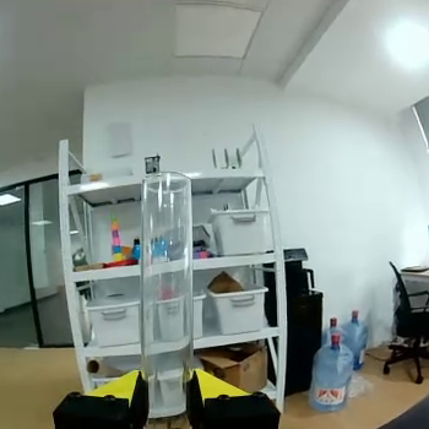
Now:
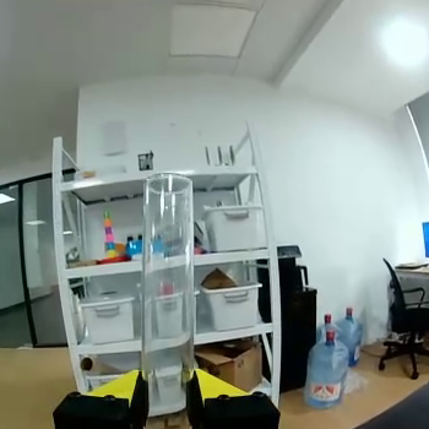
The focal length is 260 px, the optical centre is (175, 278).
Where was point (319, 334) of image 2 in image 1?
[324, 337]
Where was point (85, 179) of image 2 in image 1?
[91, 182]
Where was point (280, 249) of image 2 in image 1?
[286, 252]
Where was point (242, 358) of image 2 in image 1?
[247, 362]
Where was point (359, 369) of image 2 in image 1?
[364, 373]
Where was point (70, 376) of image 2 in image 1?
[76, 378]
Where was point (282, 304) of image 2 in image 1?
[288, 307]
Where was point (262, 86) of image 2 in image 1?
[268, 87]
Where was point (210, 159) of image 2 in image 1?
[216, 162]
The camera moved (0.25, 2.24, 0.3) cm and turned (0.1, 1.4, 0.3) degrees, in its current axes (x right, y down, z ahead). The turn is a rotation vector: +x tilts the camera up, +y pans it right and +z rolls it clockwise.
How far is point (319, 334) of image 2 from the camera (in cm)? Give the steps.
Match in image 1: (324, 337)
Lens distortion: too large to triangulate
Estimated depth ~ 158.5 cm
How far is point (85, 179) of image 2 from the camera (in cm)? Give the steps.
Match in image 1: (91, 182)
Lens distortion: too large to triangulate
Estimated depth ~ 127.5 cm
